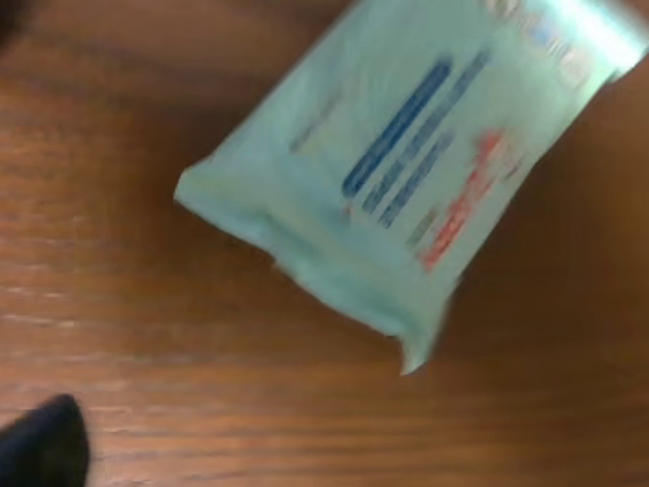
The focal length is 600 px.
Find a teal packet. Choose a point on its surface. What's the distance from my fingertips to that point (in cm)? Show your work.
Where the fingertips would meet: at (362, 438), depth: about 9.5 cm
Teal packet: at (362, 178), depth: about 17.7 cm
Ahead = object depth - fingertip depth = 17.7 - 9.5 = 8.2 cm
Right of the fingertips: about 0.0 cm
Down from the fingertips: about -4.7 cm
Total distance = sqrt(ahead^2 + right^2 + down^2) = sqrt(8.2^2 + 0.0^2 + (-4.7)^2) = 9.5 cm
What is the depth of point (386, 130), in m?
0.180
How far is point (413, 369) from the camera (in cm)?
17.5
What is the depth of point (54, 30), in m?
0.161
